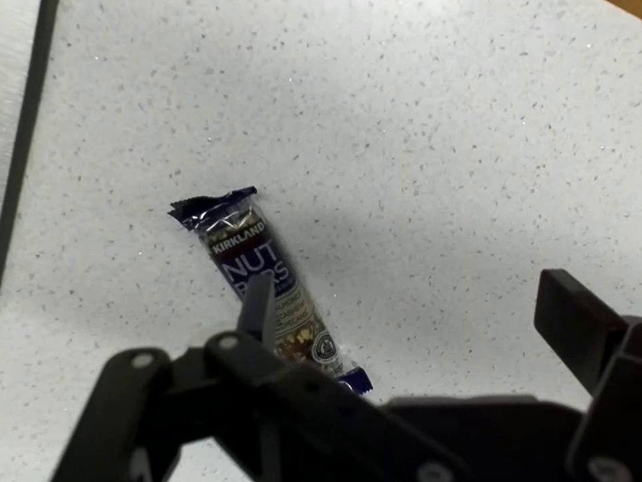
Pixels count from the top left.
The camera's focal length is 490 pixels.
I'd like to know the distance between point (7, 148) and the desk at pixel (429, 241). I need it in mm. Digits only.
236

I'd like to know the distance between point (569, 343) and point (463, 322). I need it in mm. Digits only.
185

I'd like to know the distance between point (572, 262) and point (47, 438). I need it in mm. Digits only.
357

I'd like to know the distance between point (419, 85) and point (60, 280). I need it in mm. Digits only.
229

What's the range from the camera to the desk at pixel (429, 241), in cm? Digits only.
29.8

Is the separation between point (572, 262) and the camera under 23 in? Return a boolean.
true

